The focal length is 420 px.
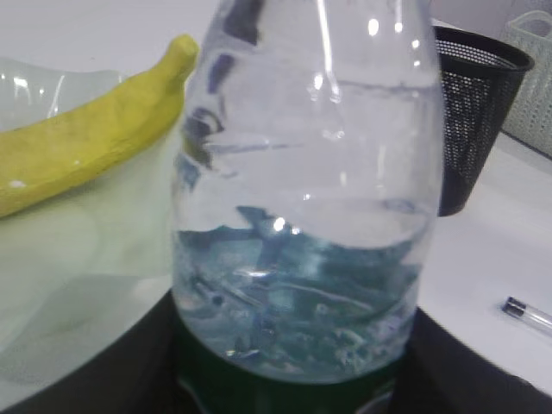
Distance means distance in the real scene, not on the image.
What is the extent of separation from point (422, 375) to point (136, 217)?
0.191 meters

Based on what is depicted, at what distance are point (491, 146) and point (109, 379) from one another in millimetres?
267

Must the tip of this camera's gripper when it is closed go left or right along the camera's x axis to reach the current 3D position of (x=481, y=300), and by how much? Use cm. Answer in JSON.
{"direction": "right", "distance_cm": 10.8}

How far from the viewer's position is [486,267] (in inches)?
9.91

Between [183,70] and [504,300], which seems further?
[504,300]

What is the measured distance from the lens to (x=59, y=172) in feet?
0.713

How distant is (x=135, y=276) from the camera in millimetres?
203

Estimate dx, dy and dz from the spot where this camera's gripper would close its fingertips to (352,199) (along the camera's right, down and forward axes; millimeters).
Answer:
(50, -27, 172)

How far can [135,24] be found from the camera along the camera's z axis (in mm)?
542

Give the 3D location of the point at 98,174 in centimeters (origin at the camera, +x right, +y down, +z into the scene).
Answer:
(-9.8, -1.0, 23.4)

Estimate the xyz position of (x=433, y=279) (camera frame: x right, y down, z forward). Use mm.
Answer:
(87, 49, 237)

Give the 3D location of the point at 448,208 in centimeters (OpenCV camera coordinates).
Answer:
(11.7, 1.1, 28.9)

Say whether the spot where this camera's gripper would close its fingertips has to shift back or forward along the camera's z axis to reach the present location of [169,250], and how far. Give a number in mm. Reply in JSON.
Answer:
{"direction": "forward", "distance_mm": 98}

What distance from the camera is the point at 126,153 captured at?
0.234 meters

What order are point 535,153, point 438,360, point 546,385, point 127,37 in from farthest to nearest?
point 127,37 > point 535,153 > point 546,385 > point 438,360

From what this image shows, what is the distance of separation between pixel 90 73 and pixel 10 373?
0.585ft

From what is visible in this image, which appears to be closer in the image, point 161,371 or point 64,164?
point 161,371

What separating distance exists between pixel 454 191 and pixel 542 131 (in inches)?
6.57

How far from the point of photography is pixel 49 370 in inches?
6.43

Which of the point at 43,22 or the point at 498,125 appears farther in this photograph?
the point at 43,22

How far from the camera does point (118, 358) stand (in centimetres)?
7.7

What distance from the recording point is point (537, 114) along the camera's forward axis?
384 mm

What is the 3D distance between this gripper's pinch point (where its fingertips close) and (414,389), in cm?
4.7

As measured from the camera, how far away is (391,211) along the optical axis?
0.289 m

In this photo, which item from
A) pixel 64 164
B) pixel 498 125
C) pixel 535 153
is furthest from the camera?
pixel 535 153

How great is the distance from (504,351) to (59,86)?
286mm

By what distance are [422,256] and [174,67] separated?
17.5 centimetres
